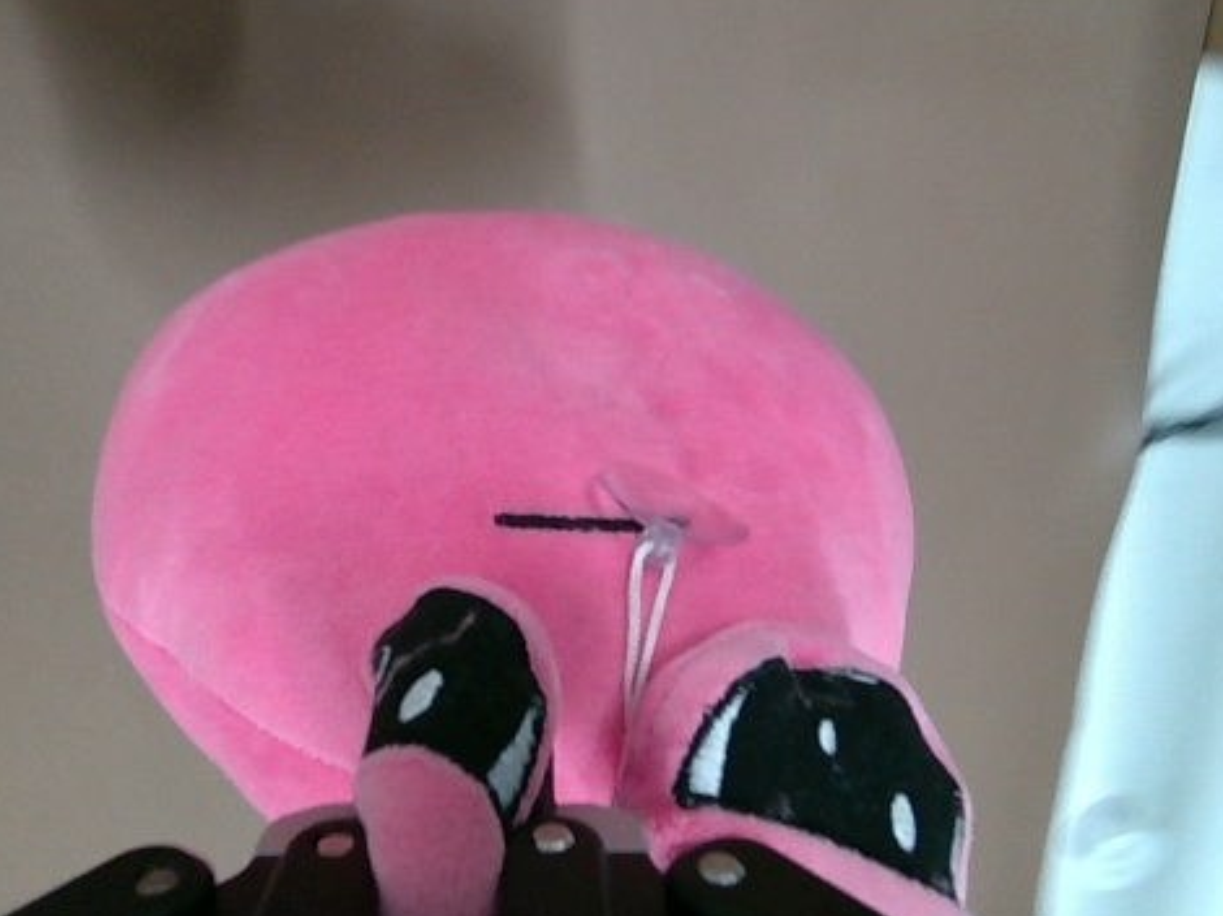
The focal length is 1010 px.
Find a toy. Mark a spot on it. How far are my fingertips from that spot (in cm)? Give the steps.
Where the fingertips would meet: at (468, 761), depth ≈ 16.4 cm
Toy: at (485, 506), depth ≈ 16.8 cm
Ahead = object depth - fingertip depth = 16.8 - 16.4 = 0.4 cm
Right of the fingertips ≈ 0.3 cm
Down from the fingertips ≈ -4.1 cm
Straight-line distance = √(ahead² + right² + down²) = √(0.4² + 0.3² + (-4.1)²) = 4.1 cm
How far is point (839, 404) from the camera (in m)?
0.193
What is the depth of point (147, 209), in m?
0.423
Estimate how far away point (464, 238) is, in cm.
20.7
